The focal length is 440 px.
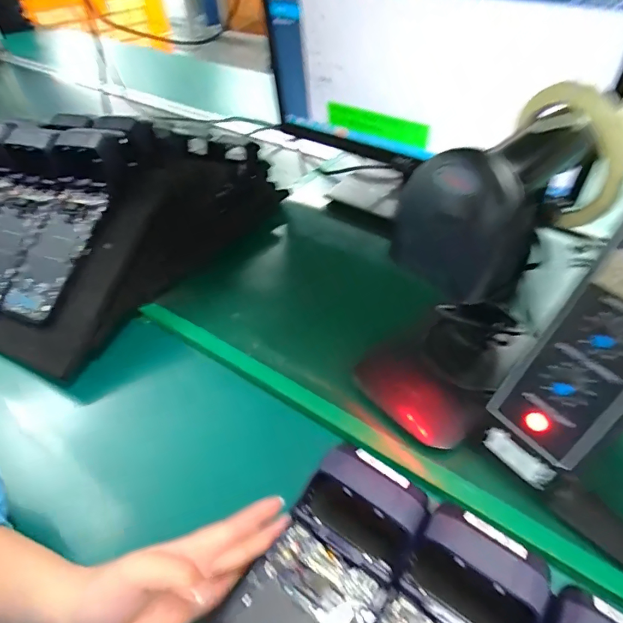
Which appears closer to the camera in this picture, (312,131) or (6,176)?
(6,176)

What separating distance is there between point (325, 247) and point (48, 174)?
34.7 centimetres

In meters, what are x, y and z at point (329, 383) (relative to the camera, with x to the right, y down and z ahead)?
(0.017, 0.071, 0.430)

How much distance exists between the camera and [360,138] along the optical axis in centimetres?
62.6

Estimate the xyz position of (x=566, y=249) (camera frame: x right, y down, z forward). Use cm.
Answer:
(19.7, -4.8, 33.7)

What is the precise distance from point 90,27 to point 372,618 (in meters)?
1.619

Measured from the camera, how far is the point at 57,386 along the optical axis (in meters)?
0.445

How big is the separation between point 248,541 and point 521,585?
17.6cm

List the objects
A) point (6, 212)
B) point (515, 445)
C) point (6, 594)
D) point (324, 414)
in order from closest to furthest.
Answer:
1. point (6, 594)
2. point (515, 445)
3. point (324, 414)
4. point (6, 212)

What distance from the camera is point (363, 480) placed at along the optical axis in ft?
1.021

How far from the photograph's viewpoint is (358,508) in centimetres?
35.7

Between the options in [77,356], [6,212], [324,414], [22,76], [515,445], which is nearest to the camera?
[515,445]

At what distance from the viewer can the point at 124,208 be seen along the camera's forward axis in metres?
0.479

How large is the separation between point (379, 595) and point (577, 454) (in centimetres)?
16.4

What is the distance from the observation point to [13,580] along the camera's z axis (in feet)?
0.869

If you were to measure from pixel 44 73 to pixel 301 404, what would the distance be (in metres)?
1.147

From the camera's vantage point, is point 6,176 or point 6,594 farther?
point 6,176

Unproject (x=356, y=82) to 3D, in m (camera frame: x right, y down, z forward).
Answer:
(0.060, -0.307, 0.584)

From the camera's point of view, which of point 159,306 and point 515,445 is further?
point 159,306

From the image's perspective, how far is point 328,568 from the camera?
303 mm

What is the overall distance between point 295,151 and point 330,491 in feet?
2.154

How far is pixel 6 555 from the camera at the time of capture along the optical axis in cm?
27.7

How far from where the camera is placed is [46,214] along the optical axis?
1.629 ft
